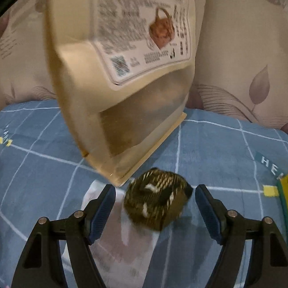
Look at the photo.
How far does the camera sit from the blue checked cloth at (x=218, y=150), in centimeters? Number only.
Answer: 17.5
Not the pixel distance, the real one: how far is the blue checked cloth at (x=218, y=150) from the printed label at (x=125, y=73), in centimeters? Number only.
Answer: 16.1
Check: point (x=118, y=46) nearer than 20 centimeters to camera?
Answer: Yes
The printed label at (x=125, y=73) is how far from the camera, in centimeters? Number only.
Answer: 8.6
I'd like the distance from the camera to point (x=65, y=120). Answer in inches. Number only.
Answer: 4.9
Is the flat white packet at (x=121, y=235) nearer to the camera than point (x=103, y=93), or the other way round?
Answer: point (x=103, y=93)
